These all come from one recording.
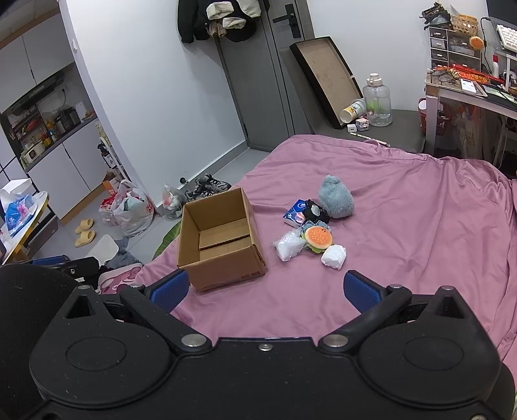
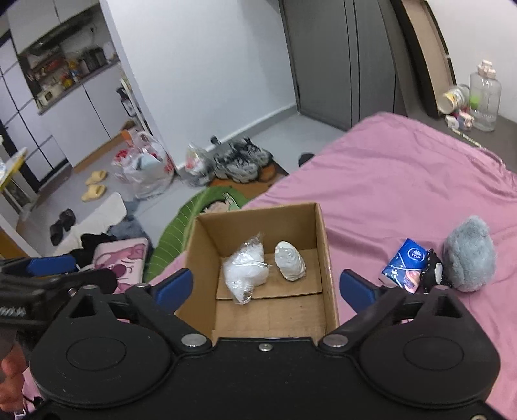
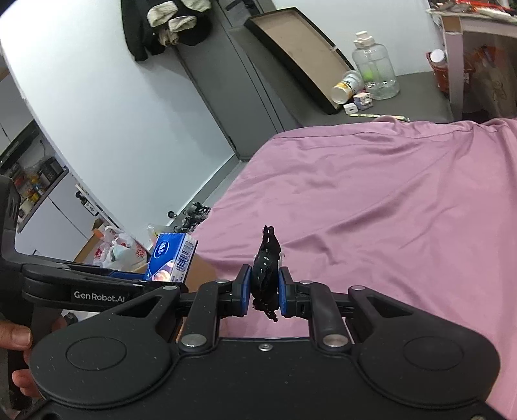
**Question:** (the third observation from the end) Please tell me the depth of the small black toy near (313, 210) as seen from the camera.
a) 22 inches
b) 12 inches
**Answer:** a

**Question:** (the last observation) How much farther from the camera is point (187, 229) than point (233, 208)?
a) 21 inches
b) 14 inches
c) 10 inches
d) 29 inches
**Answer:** d

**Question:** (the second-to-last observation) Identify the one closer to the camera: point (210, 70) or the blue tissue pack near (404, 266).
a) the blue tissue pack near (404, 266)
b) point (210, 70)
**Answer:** a

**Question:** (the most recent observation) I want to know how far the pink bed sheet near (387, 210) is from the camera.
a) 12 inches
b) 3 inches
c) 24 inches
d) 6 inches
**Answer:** a

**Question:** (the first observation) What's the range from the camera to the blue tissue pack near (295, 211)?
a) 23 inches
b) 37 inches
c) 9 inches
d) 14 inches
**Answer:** a

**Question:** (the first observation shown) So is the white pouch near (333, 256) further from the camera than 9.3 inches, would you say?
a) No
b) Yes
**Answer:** b

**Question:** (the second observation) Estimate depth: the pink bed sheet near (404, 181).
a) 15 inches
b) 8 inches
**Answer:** a

